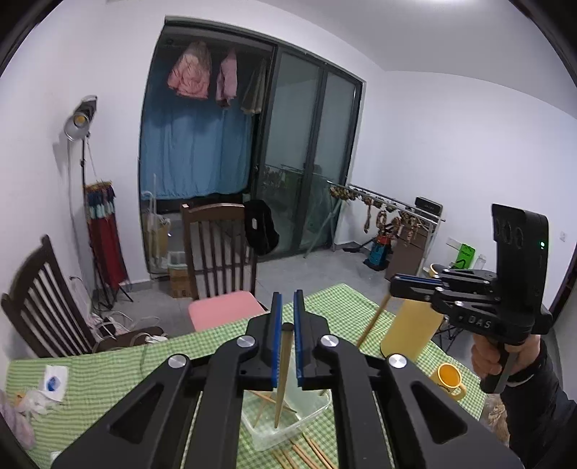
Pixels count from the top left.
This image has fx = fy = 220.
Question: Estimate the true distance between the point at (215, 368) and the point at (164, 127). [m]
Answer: 3.032

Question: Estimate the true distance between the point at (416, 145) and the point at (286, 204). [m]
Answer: 1.787

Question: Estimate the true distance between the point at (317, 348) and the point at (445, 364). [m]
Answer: 0.663

